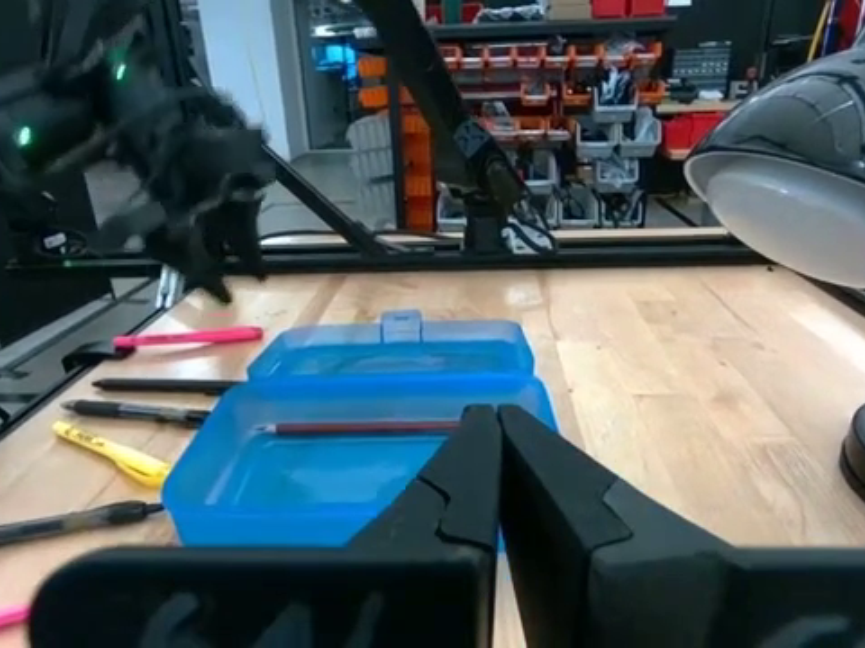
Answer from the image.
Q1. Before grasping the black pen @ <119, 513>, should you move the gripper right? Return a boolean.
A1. false

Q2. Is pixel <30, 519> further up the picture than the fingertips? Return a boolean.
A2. false

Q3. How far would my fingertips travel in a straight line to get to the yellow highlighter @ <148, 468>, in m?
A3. 0.341 m

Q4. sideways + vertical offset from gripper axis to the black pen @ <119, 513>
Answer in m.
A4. 0.198 m to the left, then 0.168 m down

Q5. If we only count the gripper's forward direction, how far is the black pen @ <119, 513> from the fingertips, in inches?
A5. 7.3 in

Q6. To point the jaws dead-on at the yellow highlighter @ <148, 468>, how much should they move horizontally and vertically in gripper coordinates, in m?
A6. 0.198 m to the left, then 0.164 m down

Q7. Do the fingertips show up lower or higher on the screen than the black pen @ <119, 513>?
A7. higher

